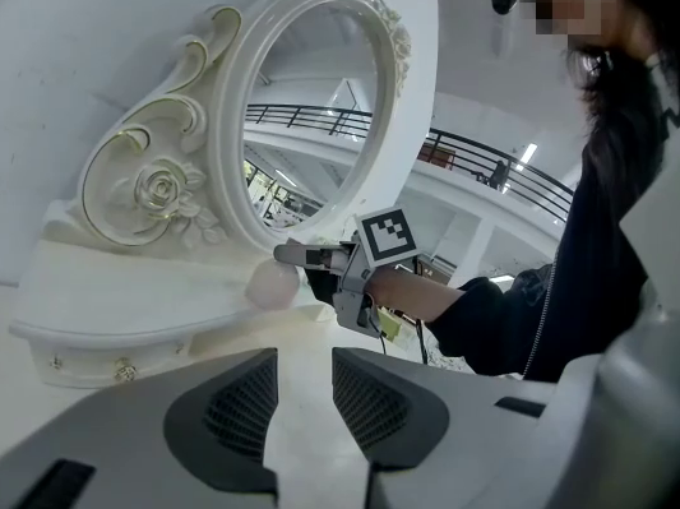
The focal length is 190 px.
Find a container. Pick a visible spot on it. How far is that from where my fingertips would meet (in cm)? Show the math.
Where the fingertips would meet: pixel (326, 341), depth ≈ 11.0 cm
Container: pixel (271, 288), depth ≈ 27.0 cm
Forward = object depth − fingertip depth = 27.0 − 11.0 = 16.0 cm
Right of the fingertips ≈ -6.9 cm
Down from the fingertips ≈ -0.1 cm
Total distance = √(forward² + right² + down²) = √(16.0² + (-6.9)² + (-0.1)²) = 17.4 cm
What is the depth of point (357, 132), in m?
3.589
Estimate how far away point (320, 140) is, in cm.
354.2
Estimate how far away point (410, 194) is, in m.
2.976
